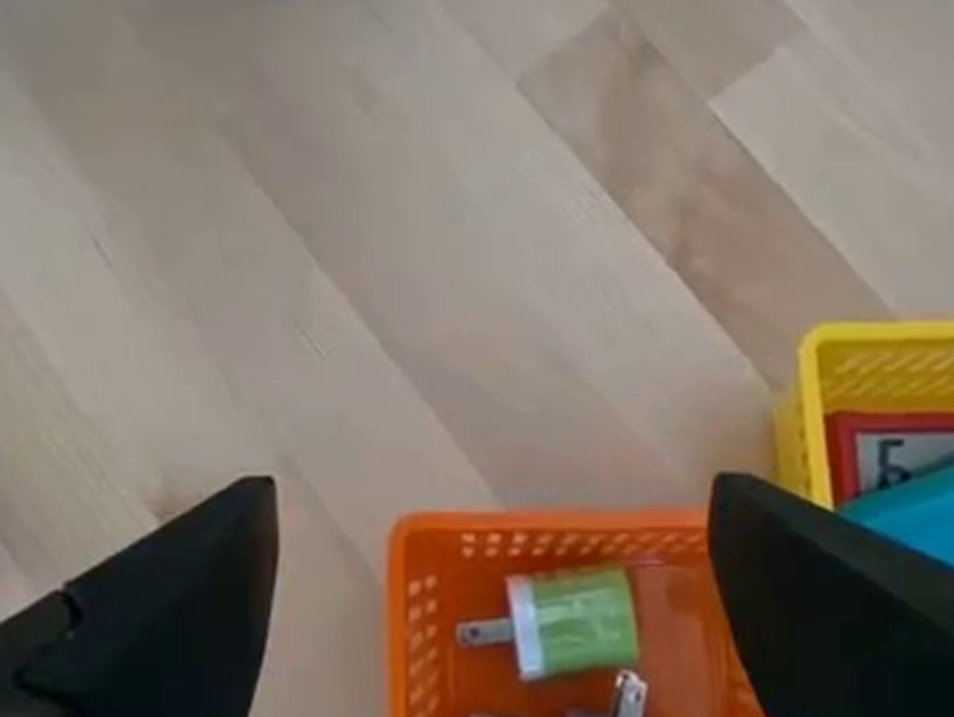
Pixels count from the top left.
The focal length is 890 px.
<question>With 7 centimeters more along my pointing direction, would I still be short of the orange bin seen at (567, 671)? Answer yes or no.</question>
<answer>Yes</answer>
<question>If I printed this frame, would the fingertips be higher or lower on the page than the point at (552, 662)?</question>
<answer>Higher</answer>
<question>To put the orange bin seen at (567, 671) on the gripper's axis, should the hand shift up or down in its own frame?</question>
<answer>Down</answer>
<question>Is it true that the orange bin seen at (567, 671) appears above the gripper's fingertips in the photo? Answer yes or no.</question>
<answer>No</answer>
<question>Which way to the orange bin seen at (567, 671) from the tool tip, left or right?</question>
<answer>Right</answer>
